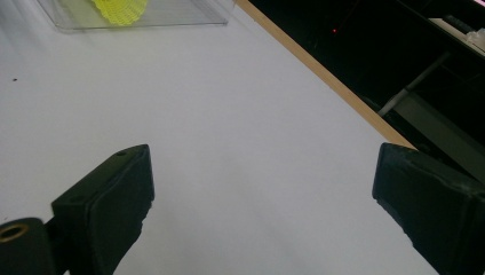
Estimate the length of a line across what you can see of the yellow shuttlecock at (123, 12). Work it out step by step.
Actual span: about 4.7 cm
Endpoints: (101, 12), (143, 12)
Apparent span = 143 - 101 = 42 px
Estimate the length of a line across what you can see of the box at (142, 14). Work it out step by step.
Actual span: about 24.7 cm
Endpoints: (47, 14), (230, 14)
Apparent span = 230 - 47 = 183 px
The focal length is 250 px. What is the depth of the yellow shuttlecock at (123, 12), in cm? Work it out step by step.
Depth = focal length * actual span / apparent span = 250 * 4.7 / 42 = 28.0 cm
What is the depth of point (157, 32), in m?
0.330
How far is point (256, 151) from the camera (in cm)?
26.1
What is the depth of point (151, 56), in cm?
29.4
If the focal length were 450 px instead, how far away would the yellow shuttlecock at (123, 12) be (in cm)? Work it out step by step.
Depth = focal length * actual span / apparent span = 450 * 4.7 / 42 = 50.4 cm
